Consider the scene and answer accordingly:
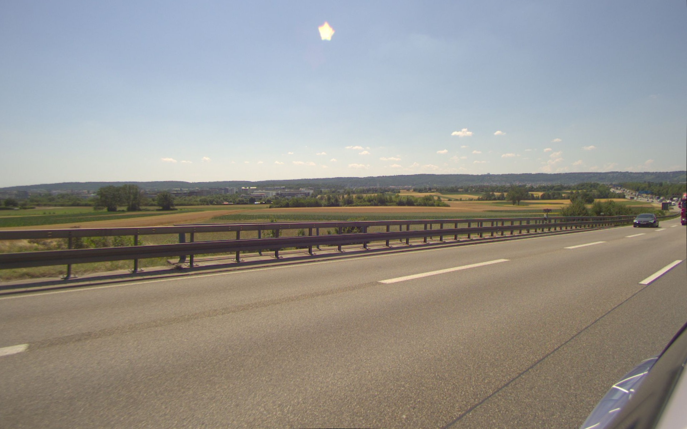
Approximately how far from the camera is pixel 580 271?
921 centimetres

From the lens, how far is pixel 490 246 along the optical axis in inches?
622

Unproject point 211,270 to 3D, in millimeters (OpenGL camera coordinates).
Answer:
(-3288, -1499, -9142)

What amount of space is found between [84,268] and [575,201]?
5113cm

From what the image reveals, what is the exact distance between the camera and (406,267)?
9.70 m

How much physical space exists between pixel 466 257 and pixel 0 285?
12.0m

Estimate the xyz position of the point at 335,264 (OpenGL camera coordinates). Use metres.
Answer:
(-0.10, -1.51, -10.28)

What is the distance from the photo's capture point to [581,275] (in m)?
8.61

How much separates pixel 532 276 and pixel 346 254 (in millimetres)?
5849

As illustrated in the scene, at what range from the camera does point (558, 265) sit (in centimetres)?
1009

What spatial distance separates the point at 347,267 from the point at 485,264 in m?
4.07

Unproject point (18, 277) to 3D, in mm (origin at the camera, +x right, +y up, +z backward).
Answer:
(-6853, -1385, -7606)

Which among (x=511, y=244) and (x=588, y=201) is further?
(x=588, y=201)

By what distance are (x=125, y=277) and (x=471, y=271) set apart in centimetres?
829

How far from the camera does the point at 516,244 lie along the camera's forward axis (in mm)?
16513

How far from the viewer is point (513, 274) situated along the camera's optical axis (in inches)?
340

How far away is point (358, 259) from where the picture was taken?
38.2ft

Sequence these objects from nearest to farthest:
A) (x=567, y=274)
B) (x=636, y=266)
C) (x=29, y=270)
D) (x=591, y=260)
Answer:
1. (x=29, y=270)
2. (x=567, y=274)
3. (x=636, y=266)
4. (x=591, y=260)

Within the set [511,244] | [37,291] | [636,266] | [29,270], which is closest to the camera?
[37,291]

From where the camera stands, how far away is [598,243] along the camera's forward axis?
1724 centimetres

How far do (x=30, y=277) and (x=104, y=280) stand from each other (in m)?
1.56

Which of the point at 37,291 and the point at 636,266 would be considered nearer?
the point at 37,291

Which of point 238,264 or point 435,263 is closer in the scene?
point 238,264
